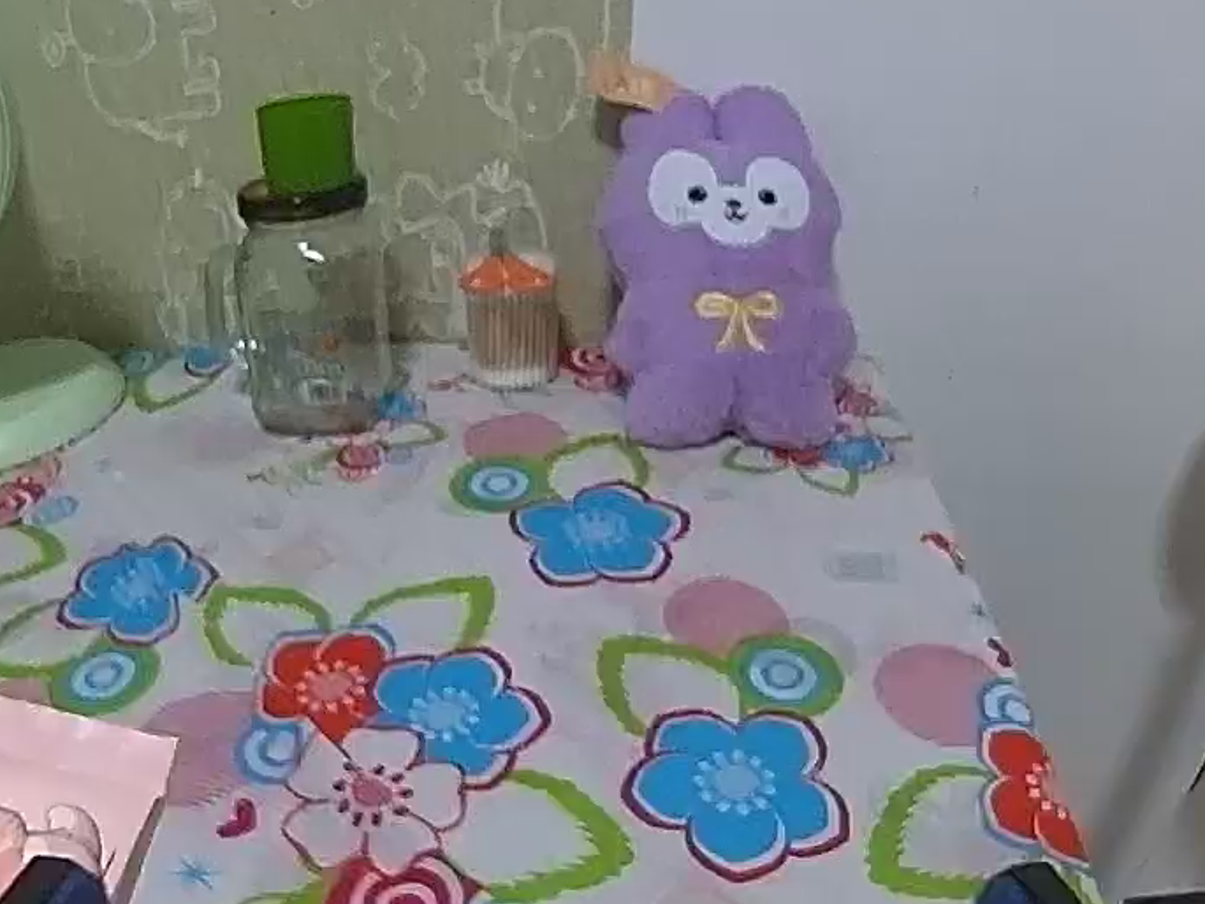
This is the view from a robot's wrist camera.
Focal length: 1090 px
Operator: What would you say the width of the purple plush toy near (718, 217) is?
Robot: 118 millimetres
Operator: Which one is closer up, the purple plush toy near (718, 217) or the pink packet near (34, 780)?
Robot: The pink packet
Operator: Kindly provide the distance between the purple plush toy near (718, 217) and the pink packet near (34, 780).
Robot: 497 millimetres
